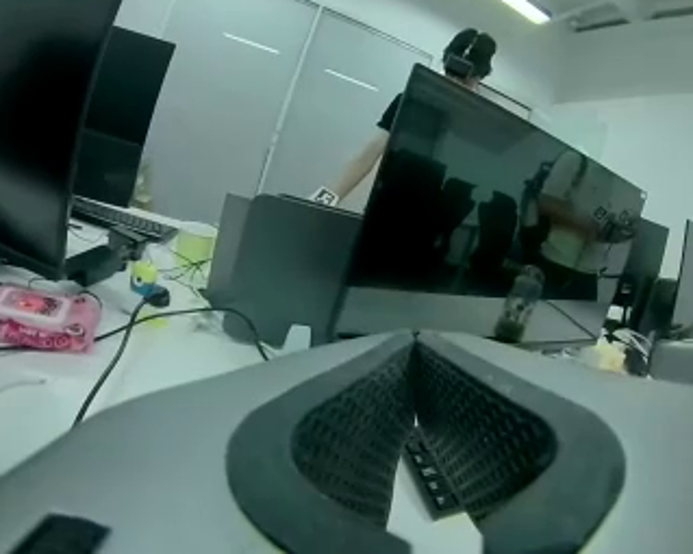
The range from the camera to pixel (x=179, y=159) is 2546 millimeters.
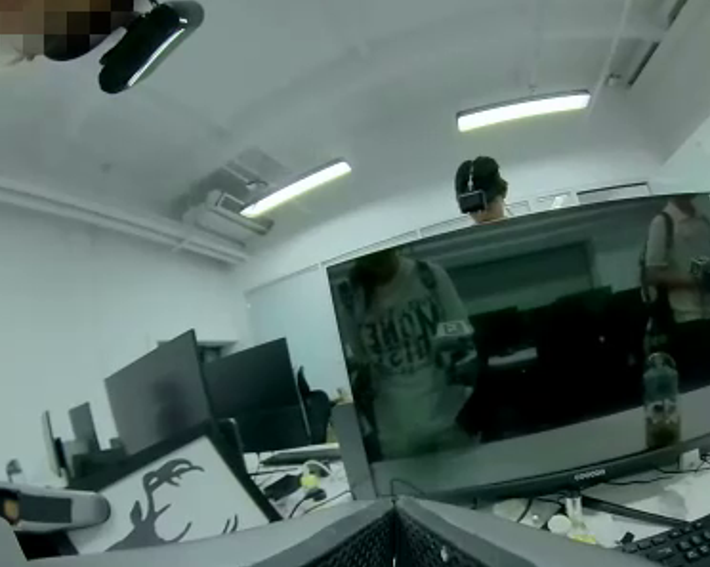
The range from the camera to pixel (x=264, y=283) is 3907 millimeters.
